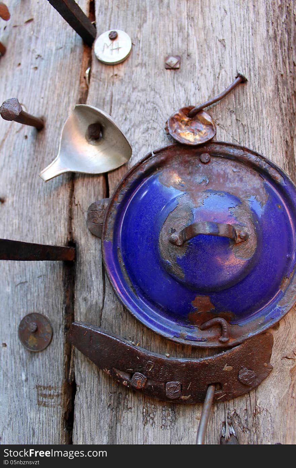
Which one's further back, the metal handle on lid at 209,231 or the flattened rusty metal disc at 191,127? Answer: the flattened rusty metal disc
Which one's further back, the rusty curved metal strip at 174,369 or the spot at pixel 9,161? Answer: the spot at pixel 9,161
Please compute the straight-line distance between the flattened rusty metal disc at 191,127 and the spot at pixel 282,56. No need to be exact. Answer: approximately 12 centimeters
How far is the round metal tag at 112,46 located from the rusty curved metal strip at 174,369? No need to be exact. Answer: approximately 33 centimeters
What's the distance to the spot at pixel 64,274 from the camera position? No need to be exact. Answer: approximately 54 centimeters
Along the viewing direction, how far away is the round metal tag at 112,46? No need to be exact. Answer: approximately 57 centimeters
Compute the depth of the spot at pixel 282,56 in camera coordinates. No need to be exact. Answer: approximately 56 centimeters
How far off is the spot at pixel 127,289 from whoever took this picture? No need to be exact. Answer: approximately 51 centimeters
